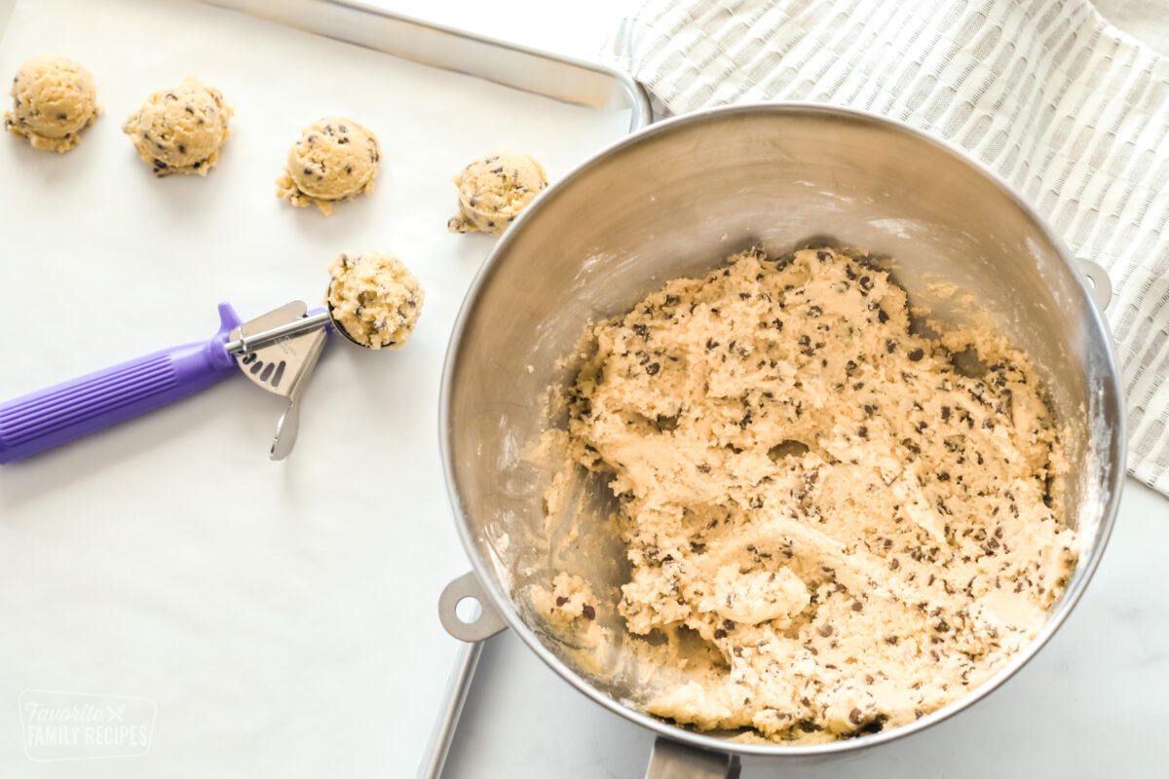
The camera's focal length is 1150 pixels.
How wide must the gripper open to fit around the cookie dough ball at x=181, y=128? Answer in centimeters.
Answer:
Maybe 3.7cm.
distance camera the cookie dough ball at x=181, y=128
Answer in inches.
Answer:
Approximately 17.7in.
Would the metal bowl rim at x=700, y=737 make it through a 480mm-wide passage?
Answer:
Yes.
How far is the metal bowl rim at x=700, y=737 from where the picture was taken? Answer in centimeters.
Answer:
Its depth is about 34.2cm.
